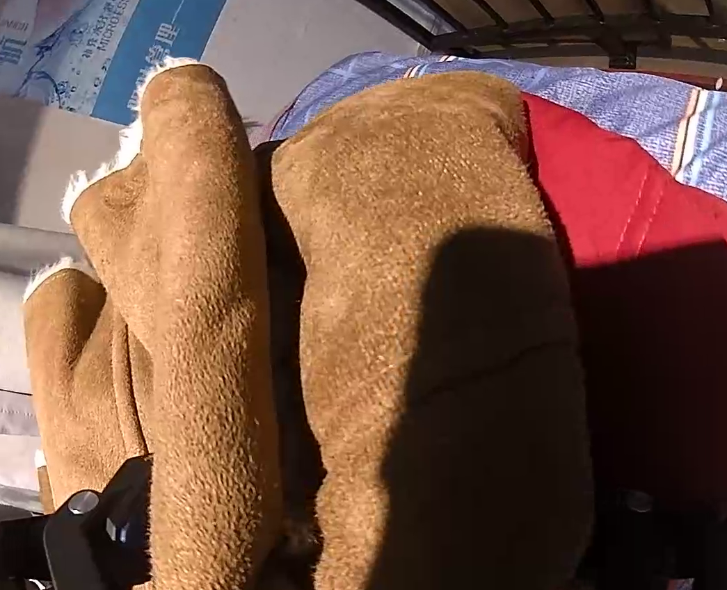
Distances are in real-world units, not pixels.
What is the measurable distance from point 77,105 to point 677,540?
2.781ft

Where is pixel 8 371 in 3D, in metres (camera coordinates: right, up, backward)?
(-0.342, -0.073, -0.299)

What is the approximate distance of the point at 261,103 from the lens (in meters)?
0.735

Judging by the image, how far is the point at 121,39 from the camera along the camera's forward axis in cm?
57.0

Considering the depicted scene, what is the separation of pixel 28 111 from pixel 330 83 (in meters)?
0.538

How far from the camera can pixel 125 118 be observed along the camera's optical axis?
0.621m

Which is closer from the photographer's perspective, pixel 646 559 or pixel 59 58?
pixel 646 559

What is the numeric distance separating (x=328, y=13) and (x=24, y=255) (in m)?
0.719

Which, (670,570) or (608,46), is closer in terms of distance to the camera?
(670,570)

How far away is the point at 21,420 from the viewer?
32.1 centimetres

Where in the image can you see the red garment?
(677, 333)

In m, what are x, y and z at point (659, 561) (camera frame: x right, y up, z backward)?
(0.052, -0.047, -0.050)

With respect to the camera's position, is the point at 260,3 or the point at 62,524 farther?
the point at 260,3

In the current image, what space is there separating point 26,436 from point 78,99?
564 mm

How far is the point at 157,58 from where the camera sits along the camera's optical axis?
61.4 centimetres

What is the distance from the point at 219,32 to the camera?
25.22 inches

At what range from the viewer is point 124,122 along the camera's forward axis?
62.3 centimetres

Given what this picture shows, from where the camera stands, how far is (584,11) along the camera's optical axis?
0.598 metres
